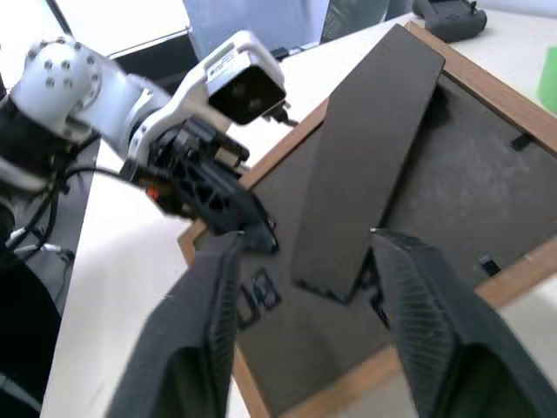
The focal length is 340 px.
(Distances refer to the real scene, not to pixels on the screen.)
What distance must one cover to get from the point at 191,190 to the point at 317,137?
7.9 centimetres

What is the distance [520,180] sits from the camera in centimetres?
13.3

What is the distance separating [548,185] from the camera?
0.421 ft

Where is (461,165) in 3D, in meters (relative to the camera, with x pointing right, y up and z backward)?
(0.081, 0.018, -0.147)

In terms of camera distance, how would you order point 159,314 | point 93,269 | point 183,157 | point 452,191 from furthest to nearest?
point 93,269, point 183,157, point 452,191, point 159,314

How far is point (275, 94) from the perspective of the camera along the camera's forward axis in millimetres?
215

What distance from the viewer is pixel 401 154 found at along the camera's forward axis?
0.151 meters

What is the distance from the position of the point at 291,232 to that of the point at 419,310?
11.1 centimetres

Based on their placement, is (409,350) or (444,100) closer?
(409,350)

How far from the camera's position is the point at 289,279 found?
170 mm

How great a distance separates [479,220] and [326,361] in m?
0.087

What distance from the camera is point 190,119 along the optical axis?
0.210 meters

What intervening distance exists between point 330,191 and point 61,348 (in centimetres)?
28.2

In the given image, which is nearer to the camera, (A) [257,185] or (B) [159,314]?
(B) [159,314]

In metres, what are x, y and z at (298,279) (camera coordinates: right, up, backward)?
(0.012, -0.034, -0.166)

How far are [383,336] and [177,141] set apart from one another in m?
0.153

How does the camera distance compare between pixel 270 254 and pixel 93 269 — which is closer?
pixel 270 254

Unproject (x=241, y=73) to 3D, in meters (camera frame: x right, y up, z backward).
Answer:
(-0.019, 0.077, -0.195)

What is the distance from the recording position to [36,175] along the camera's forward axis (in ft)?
0.846

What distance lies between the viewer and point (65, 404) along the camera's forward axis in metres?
0.256

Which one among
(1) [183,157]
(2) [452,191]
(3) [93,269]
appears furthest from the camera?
(3) [93,269]

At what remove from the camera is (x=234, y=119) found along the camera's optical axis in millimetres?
222

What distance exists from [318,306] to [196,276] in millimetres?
98
